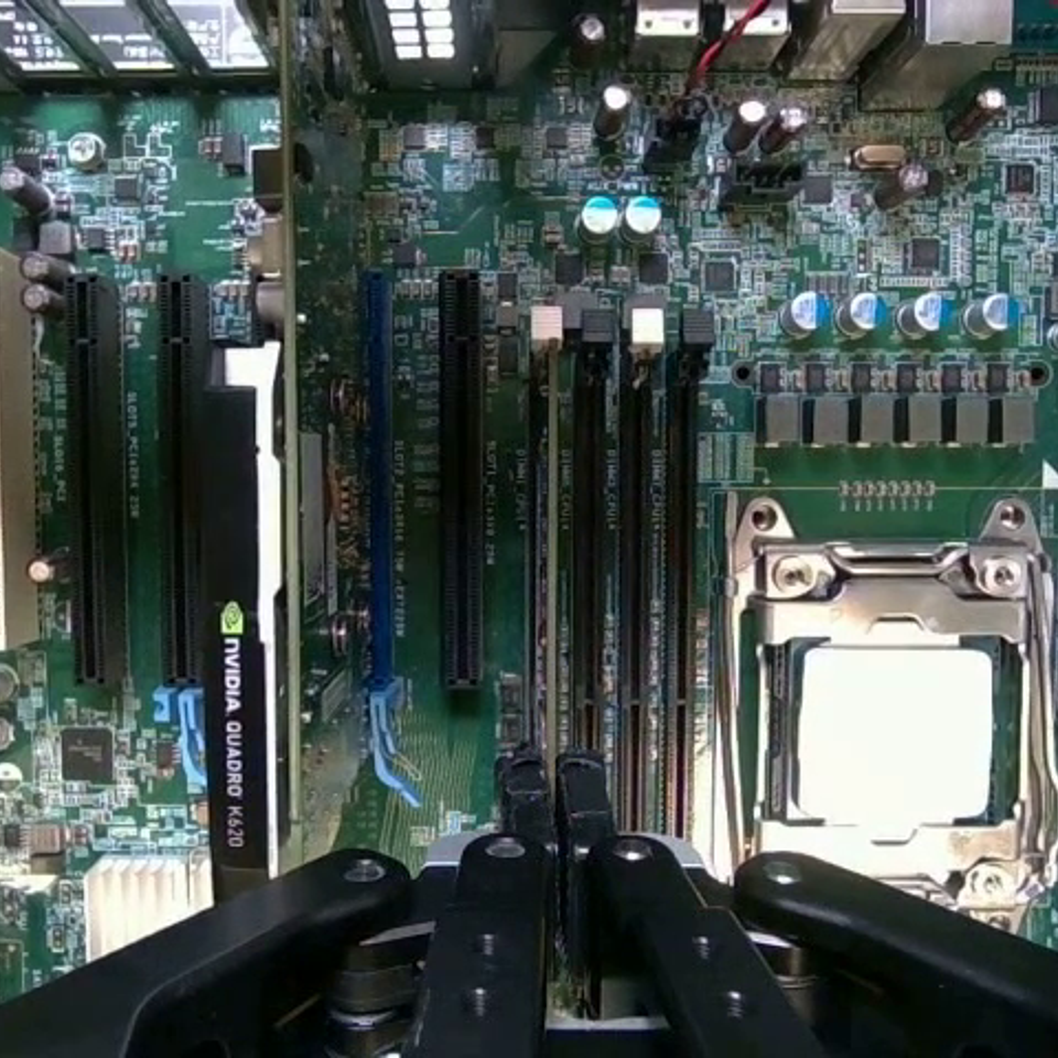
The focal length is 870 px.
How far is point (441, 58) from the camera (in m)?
0.180
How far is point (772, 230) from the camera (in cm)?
19.4
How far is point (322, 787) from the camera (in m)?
0.144
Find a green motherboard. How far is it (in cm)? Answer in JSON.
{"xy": [327, 199], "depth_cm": 14.4}
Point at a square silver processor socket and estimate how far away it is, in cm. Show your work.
Location: (900, 728)
Edges: (795, 735), (991, 749)
Size in the image = sqrt((991 - 795)^2 + (749 - 735)^2) = 196 px
Physical size ≈ 4.4 cm
Distance = focal length * physical size / size in the image = 870 * 4.4 / 196 = 19.5 cm
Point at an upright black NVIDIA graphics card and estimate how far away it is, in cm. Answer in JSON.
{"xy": [243, 662], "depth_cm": 12.8}
